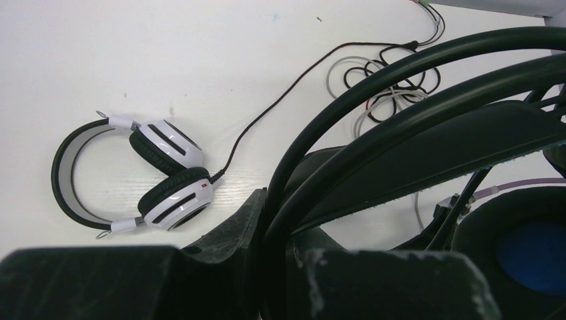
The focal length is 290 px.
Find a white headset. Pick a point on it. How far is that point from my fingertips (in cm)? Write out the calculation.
Where the fingertips would meet: at (277, 195), depth ≈ 14.9 cm
White headset: at (175, 200), depth ≈ 35.0 cm
Ahead = object depth - fingertip depth = 35.0 - 14.9 = 20.1 cm
Right of the fingertips ≈ -13.0 cm
Down from the fingertips ≈ 2.8 cm
Distance = √(ahead² + right² + down²) = √(20.1² + (-13.0)² + 2.8²) = 24.1 cm
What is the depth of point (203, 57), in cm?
49.1
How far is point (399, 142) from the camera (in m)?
0.082
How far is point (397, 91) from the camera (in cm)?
55.4
